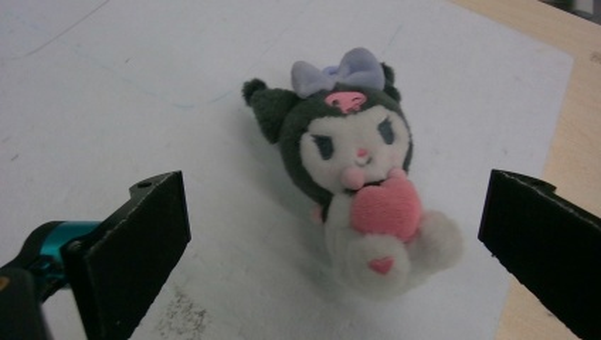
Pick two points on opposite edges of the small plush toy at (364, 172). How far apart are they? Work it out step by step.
Real span ≈ 11.4 cm
Endpoints: (306, 62), (422, 282)
Span in pixels = √((422 − 306)² + (282 − 62)²) = 249 px
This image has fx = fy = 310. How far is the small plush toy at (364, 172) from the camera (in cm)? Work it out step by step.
Depth = focal length × real span ÷ span in pixels = 310 × 11.4 ÷ 249 = 14.2 cm
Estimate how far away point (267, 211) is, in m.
0.169
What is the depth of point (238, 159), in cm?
18.2
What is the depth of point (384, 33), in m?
0.232
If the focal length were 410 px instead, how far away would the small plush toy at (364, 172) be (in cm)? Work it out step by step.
Depth = focal length × real span ÷ span in pixels = 410 × 11.4 ÷ 249 = 18.8 cm
